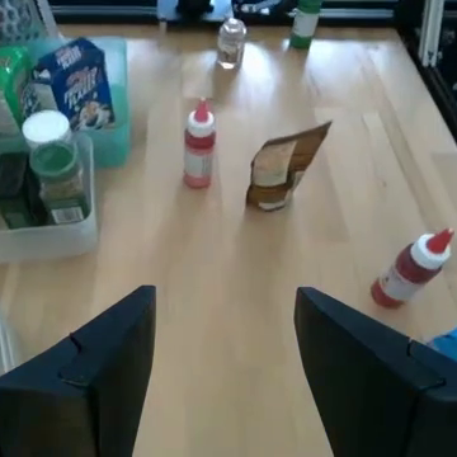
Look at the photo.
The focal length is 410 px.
(1) If a tool must reach the small bottle at pixel (420, 260) from the side not facing the brown packet at pixel (282, 159), is that left or right, from the camera's view?
Solution: right
(2) After turning the printed photo 180 degrees, which side of the small bottle at pixel (420, 260) is the brown packet at pixel (282, 159) on, left or right?
Solution: right
